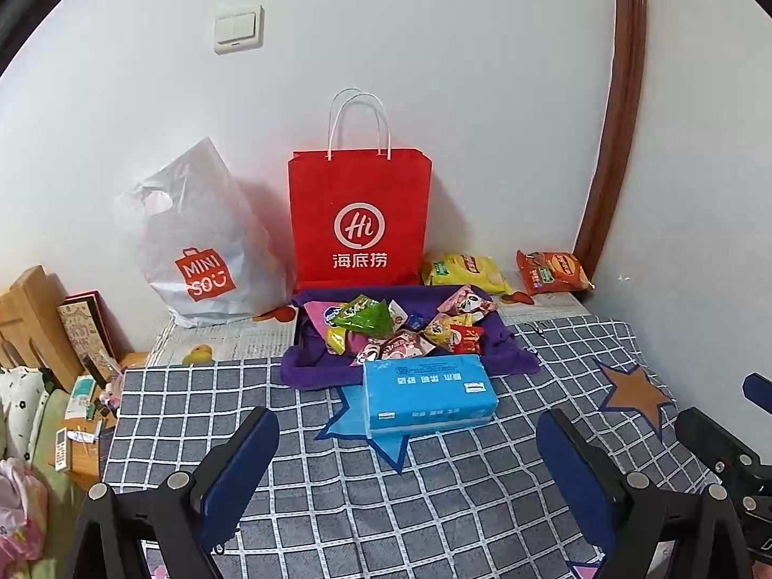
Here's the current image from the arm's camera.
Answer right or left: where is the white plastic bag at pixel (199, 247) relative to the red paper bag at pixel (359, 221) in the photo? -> Left.
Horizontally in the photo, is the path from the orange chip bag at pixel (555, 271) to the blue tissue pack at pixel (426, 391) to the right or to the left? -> Left.
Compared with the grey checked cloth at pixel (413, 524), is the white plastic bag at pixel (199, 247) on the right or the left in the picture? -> Left.
